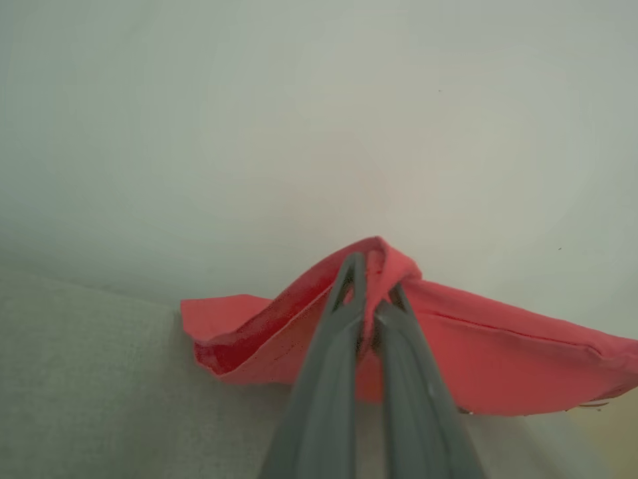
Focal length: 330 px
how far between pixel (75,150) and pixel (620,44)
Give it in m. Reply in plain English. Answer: roughly 0.58 m
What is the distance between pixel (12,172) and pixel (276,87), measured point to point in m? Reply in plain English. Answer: They're about 0.23 m apart.
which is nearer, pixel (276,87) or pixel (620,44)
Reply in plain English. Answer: Pixel (276,87) is closer.
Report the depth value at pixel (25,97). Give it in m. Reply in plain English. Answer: Approximately 0.25 m.
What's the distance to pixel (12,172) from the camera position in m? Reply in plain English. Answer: Estimated at 0.28 m.
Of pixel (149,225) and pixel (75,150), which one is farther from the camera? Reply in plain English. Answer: That would be pixel (149,225).
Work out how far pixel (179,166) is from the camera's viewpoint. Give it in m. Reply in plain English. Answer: That's 0.31 m.
